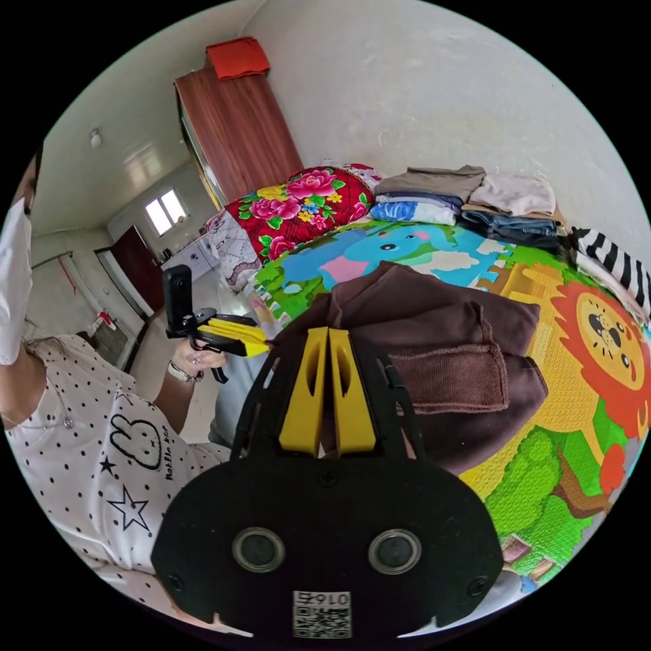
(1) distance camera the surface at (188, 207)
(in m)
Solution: Its depth is about 3.319 m.
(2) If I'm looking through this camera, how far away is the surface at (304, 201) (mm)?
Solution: It's roughly 869 mm from the lens.
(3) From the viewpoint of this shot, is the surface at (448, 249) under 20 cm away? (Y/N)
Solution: N
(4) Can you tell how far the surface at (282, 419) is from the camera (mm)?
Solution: That's 66 mm.
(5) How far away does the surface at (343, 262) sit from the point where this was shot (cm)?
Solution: That's 58.7 cm.
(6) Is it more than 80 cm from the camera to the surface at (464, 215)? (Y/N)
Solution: N
